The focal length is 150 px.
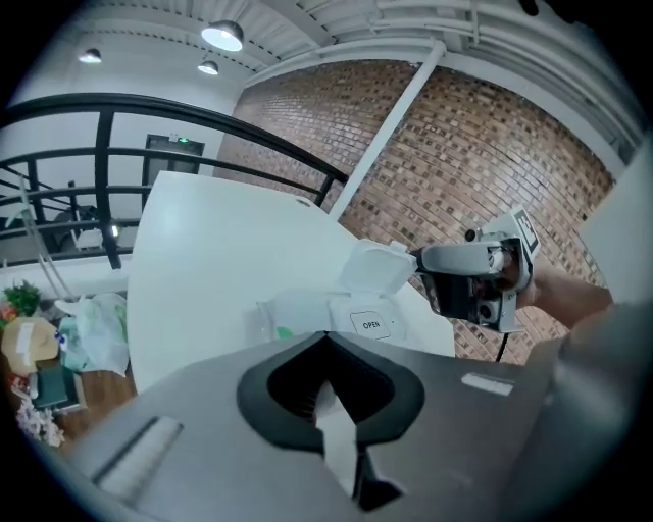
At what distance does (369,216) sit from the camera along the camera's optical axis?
1.223 metres

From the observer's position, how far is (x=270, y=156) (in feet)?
6.549

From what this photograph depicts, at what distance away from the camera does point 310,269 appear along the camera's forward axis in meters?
0.280

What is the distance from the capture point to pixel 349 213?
1333 mm

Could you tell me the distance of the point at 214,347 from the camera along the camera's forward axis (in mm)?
109

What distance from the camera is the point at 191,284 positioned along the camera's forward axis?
5.46 inches

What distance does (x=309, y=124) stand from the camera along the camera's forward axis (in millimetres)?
1510

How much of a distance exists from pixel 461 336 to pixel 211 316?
137.9 cm

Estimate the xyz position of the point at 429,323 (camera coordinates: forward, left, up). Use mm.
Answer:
(343, -266, -172)

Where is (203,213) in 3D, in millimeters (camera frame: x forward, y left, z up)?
(244, 236, 85)

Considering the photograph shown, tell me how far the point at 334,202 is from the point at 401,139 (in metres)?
0.797

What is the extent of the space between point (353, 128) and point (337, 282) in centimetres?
157.8

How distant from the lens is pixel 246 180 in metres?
2.482

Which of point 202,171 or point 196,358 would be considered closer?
point 196,358

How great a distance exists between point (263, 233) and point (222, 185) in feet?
0.874

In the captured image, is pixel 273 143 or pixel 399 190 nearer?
pixel 273 143

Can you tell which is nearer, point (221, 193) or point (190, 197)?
point (190, 197)

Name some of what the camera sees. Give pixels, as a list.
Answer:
- black railing (153, 153)
- brick wall (460, 153)
